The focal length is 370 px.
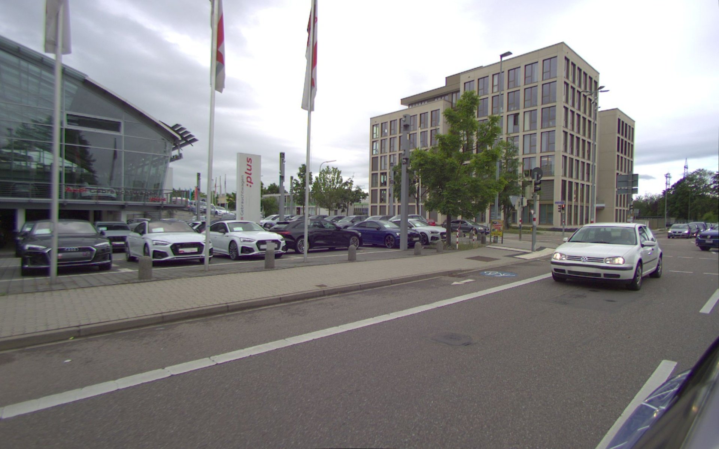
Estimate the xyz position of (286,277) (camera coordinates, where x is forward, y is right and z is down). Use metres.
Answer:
(8.53, -1.57, 1.28)

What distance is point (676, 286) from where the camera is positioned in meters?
8.25

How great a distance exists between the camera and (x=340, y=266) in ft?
34.0

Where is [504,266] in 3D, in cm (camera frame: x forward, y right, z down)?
(1162, 468, 140)

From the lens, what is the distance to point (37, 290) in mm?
6611

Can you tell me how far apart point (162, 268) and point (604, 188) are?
85.1 meters

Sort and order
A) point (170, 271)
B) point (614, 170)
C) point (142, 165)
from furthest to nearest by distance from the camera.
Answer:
point (614, 170)
point (142, 165)
point (170, 271)

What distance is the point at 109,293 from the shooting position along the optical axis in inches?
261

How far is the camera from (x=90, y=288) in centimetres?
701

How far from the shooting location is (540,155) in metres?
56.0

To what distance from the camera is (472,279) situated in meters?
9.38

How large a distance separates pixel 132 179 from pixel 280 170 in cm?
1498

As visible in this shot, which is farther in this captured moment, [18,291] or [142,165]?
[142,165]

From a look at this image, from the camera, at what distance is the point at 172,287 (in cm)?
723

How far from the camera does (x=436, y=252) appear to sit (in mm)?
14971

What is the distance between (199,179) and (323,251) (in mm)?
25368

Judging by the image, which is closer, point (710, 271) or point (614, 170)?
point (710, 271)

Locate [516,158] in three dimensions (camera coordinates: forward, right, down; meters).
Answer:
(48.12, 21.01, -7.64)

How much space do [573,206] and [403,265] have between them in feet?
187

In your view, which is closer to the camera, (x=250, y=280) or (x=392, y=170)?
(x=250, y=280)

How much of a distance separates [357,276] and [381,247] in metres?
9.54

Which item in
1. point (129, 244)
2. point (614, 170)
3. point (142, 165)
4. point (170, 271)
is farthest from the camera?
point (614, 170)

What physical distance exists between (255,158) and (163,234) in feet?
24.3
